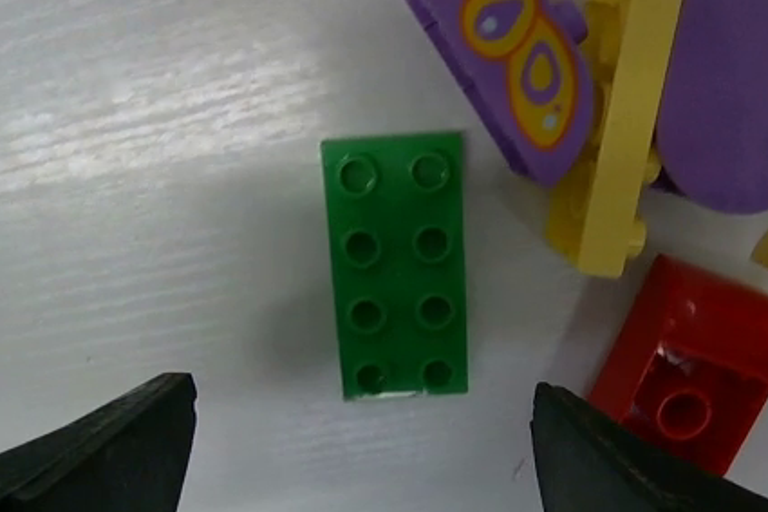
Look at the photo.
Question: If this photo were turned upside down, would the flat green eight-stud plastic brick @ x=393, y=265 show up to the left or right of the small red round-cornered brick @ x=689, y=366?
A. right B. left
Answer: A.

Question: If the gripper were directly over the flat green eight-stud plastic brick @ x=393, y=265 but should be over the long yellow brick @ x=631, y=94, which way should it shift to correct the error, left or right?
A. right B. left
Answer: A.

Question: To slide the long yellow brick @ x=631, y=94 away from the centre of the photo, which side of it should I push, right or left?
A. right B. left
Answer: B.

